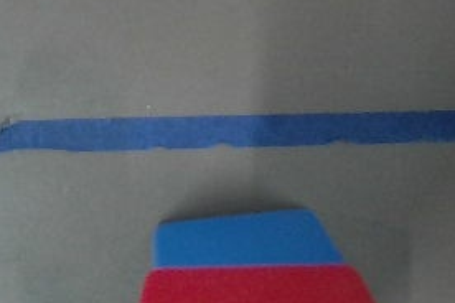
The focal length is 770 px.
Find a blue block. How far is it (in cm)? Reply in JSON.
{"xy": [284, 236], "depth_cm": 21.4}
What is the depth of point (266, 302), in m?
0.154
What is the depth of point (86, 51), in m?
0.216
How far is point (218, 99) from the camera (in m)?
0.222
